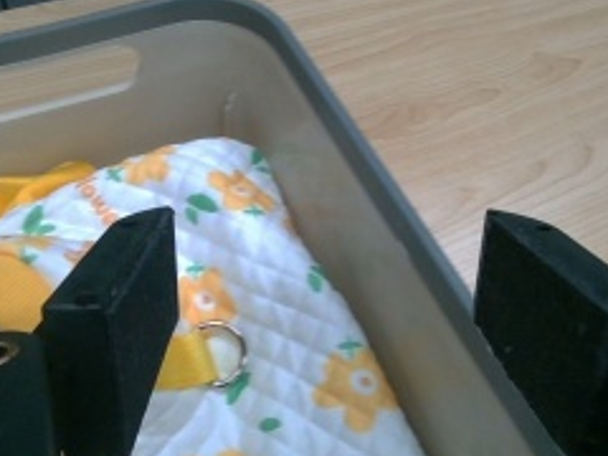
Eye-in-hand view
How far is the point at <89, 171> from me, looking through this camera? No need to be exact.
~9 in
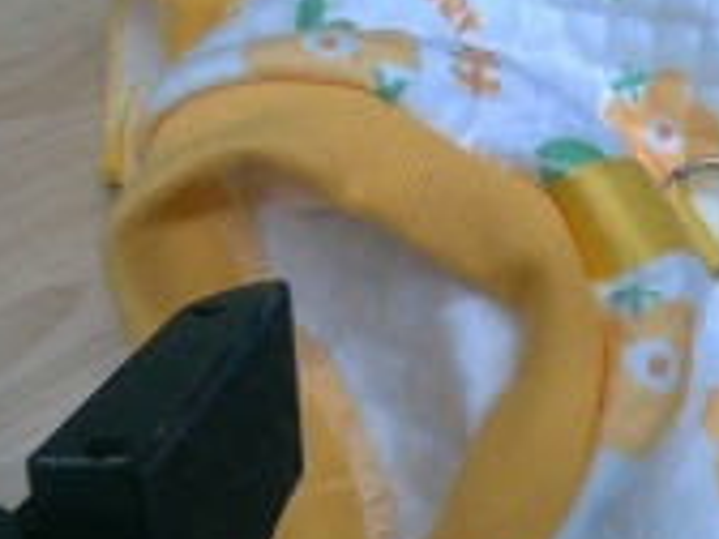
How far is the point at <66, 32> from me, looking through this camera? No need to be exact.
~9 in
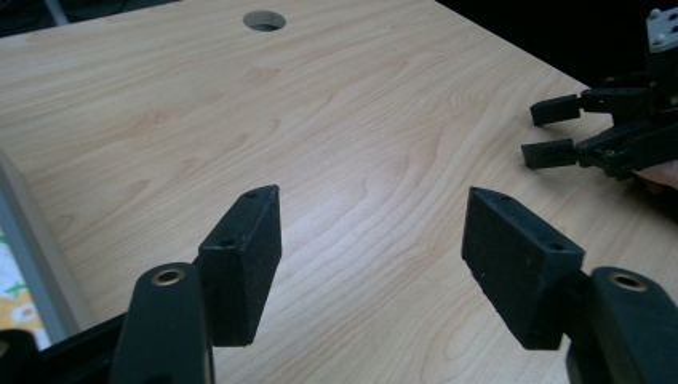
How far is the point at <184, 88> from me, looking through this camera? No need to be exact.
~12 in
